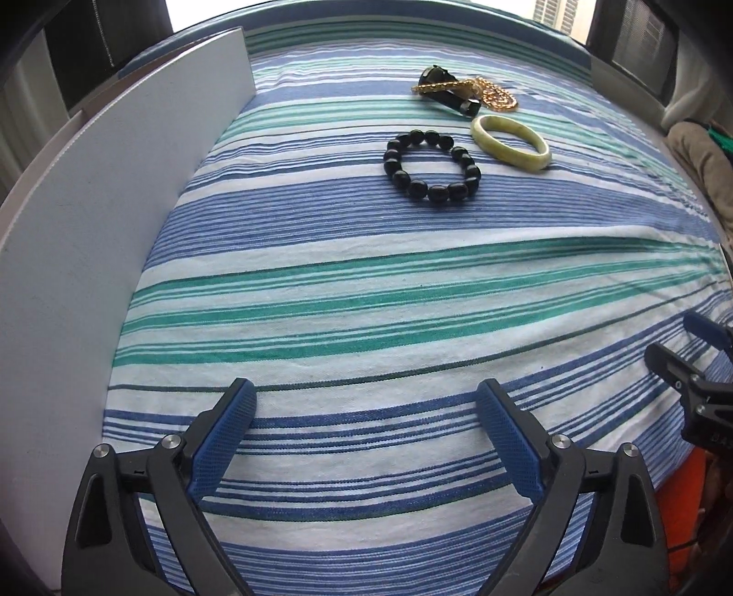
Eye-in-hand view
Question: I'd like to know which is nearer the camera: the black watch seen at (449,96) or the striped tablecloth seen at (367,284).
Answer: The striped tablecloth.

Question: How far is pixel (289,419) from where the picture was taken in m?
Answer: Roughly 0.109 metres.

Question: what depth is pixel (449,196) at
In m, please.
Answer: Roughly 0.160 metres.

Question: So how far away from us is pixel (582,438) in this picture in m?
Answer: Roughly 0.097 metres.

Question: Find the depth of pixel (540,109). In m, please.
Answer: Roughly 0.257 metres.

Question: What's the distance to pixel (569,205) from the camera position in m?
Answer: Roughly 0.168 metres.

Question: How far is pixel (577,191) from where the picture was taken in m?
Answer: Roughly 0.176 metres.

